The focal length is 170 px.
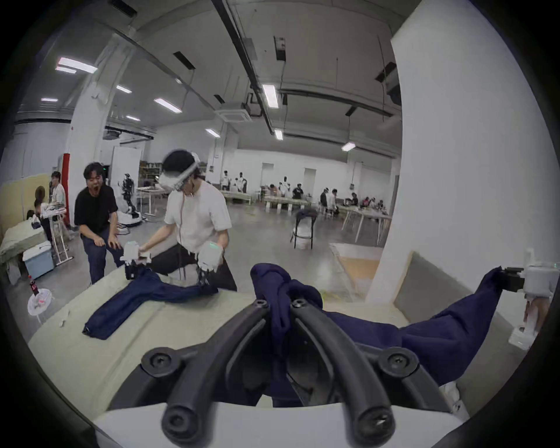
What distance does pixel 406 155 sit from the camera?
1029mm

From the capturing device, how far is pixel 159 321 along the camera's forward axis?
1.784 feet

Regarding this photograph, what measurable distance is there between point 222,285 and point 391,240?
1.35m

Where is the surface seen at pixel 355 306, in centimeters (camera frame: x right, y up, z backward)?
(46.0, -50.2, -87.6)

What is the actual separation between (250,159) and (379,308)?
7356 mm

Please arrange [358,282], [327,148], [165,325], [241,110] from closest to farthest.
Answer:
[165,325] → [358,282] → [241,110] → [327,148]

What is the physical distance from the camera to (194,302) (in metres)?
0.74

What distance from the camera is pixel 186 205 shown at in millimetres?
967

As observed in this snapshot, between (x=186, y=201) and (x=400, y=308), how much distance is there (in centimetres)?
154.0

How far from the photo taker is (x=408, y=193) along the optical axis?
3.380 ft

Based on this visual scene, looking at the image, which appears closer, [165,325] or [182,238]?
[165,325]

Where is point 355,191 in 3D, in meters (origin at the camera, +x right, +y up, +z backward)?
(3.560, 1.577, -7.203)

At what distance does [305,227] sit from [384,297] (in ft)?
6.89

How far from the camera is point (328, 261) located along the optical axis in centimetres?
275.0

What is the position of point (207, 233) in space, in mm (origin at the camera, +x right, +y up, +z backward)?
(-479, -56, -1033)

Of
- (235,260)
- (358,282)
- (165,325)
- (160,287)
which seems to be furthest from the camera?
(235,260)

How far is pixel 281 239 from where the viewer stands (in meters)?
3.60

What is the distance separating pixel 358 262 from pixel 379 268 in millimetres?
1386

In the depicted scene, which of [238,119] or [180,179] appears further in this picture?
[238,119]

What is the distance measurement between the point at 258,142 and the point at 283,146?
116.8 cm

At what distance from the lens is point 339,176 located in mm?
7050

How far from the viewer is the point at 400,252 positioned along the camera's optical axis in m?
1.05

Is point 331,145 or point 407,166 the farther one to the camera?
point 331,145
